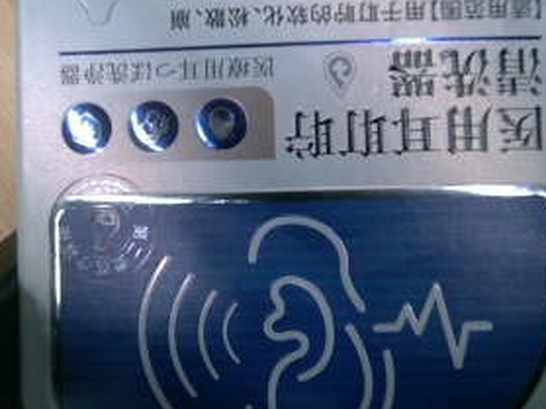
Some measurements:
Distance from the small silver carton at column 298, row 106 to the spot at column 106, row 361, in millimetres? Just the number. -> 45
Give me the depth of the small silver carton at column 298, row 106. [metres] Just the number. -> 0.060
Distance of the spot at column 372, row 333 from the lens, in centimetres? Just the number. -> 6.1
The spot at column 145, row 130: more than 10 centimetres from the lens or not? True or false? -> False.
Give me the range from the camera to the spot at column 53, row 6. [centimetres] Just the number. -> 5.9
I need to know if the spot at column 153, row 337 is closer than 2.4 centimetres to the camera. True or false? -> False.
